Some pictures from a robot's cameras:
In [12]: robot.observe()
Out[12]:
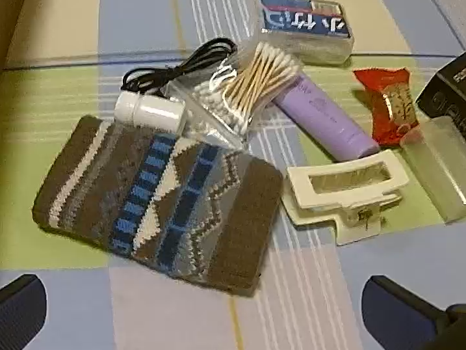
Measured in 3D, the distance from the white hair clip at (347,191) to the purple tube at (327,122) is 5.9 cm.
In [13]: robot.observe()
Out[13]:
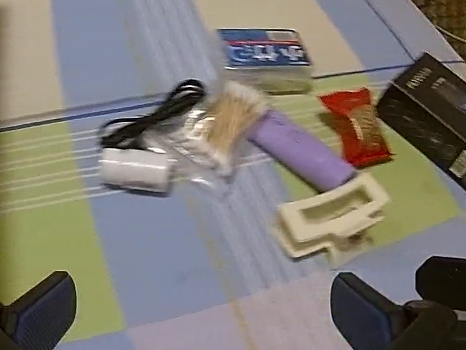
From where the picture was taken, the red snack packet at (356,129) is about 37.0 cm away.
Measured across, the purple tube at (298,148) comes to 3.2 cm.
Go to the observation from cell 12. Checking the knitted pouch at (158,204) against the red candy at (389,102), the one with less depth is the knitted pouch.
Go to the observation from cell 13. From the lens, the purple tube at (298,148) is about 35.4 cm away.
